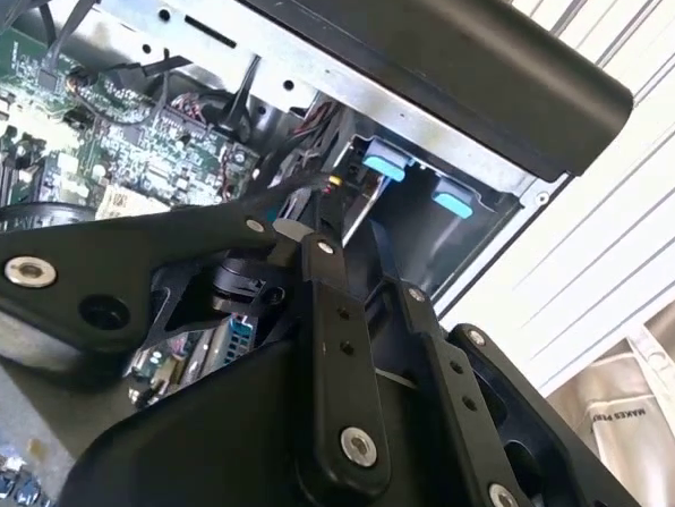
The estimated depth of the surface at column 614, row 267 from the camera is 388 millimeters.
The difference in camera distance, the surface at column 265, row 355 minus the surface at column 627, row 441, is -462 millimeters.
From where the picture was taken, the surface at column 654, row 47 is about 287 millimeters away.
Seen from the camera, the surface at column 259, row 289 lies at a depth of 112 millimeters.
